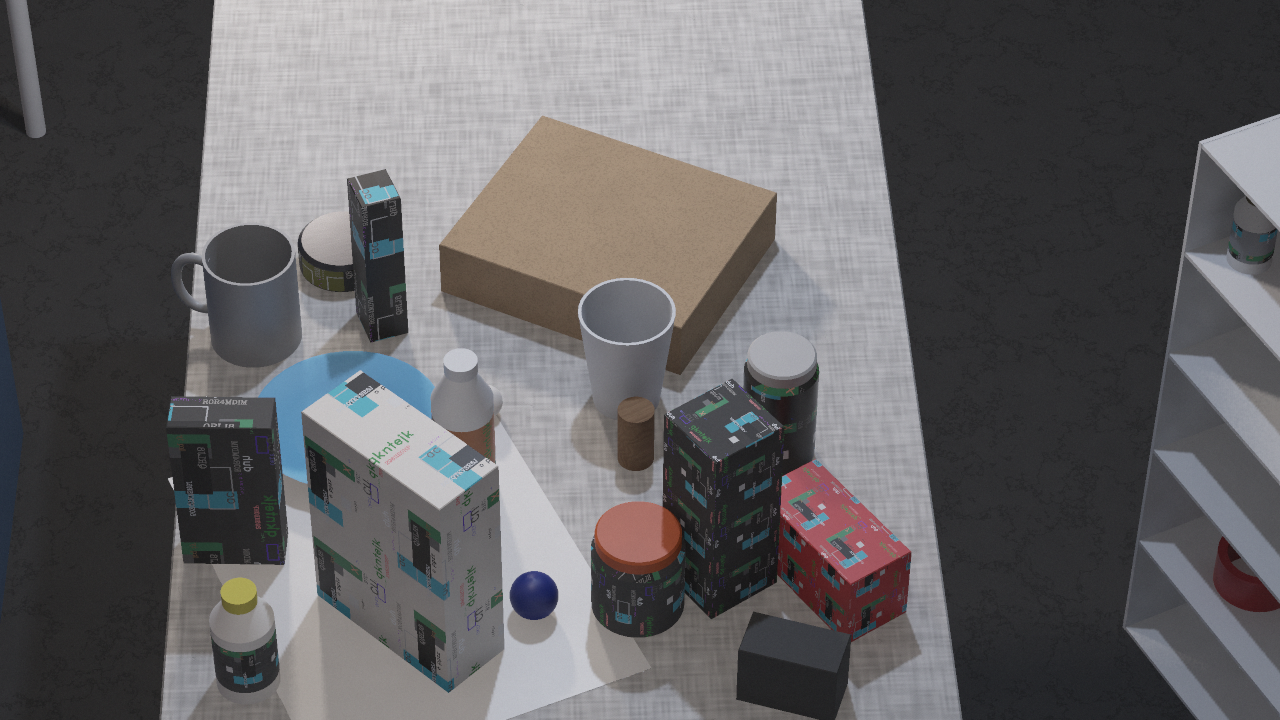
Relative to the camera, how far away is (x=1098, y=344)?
4.577m

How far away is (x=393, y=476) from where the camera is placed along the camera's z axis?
2812 millimetres

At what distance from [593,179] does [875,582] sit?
578mm

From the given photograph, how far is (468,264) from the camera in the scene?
10.698 feet

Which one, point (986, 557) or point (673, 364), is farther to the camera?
point (986, 557)

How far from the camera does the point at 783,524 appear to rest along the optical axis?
2.994 meters

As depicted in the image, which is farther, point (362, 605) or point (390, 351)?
point (390, 351)

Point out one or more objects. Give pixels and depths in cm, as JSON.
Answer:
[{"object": "box", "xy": [839, 554], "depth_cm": 295.8}, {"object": "cup", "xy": [626, 340], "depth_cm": 319.8}]

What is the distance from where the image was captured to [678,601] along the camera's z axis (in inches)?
117.41

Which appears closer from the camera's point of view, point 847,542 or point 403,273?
point 847,542

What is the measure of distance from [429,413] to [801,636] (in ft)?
1.491

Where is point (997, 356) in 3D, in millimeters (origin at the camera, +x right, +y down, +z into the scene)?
(473, -5, 4560)

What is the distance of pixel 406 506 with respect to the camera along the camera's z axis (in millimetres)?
2822

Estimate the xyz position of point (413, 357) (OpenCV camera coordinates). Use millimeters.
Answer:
(-213, -2, 3240)

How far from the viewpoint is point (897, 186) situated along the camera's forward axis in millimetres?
4801

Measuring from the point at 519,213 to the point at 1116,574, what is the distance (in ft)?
4.210

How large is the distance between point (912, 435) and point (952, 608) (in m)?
1.105

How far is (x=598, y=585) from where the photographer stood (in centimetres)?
296.5
